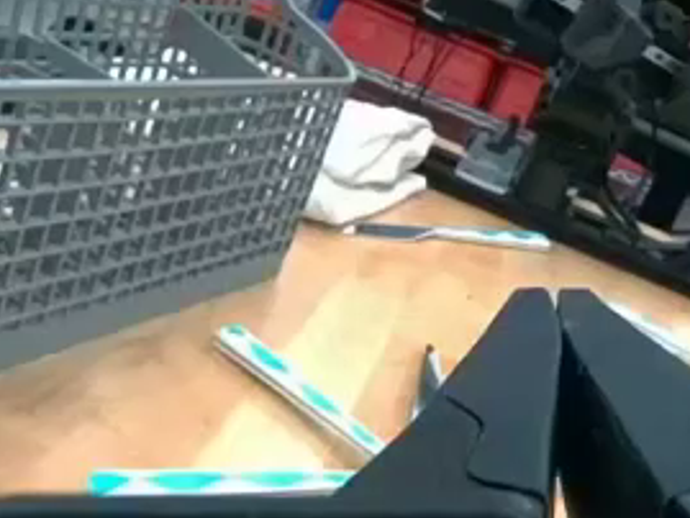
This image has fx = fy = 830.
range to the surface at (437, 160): 79.5 centimeters.
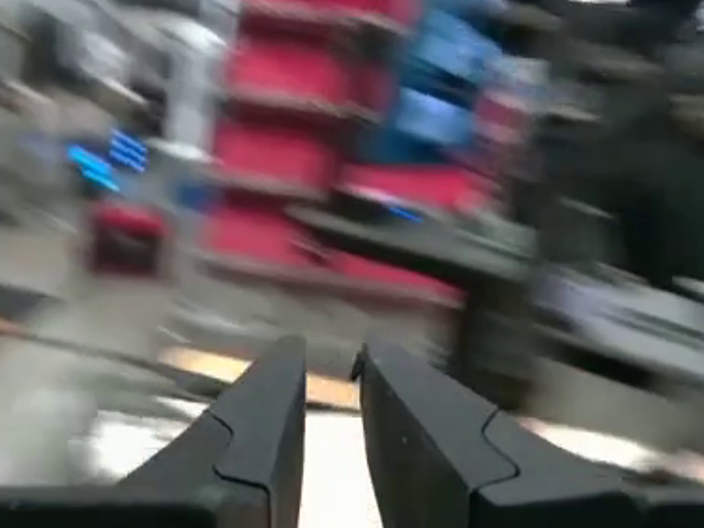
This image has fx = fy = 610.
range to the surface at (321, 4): 218.7 centimeters.
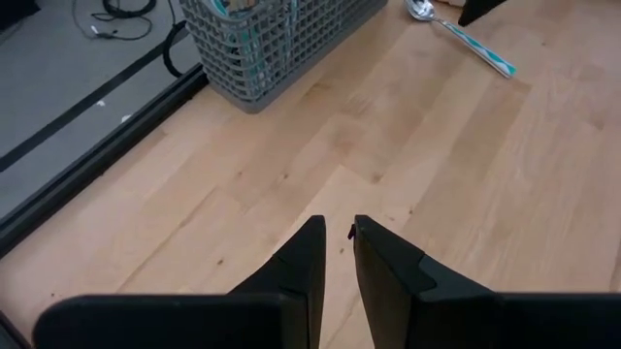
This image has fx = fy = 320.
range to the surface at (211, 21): 29.8 centimeters.
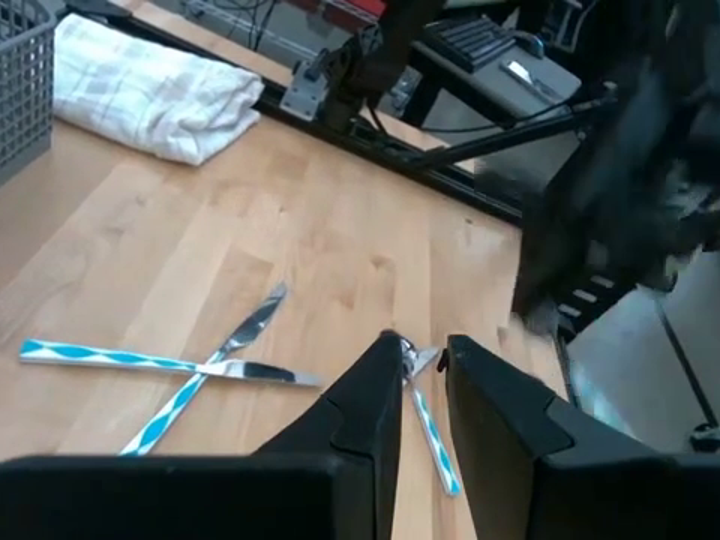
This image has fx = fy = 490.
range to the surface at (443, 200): 76.0 centimeters.
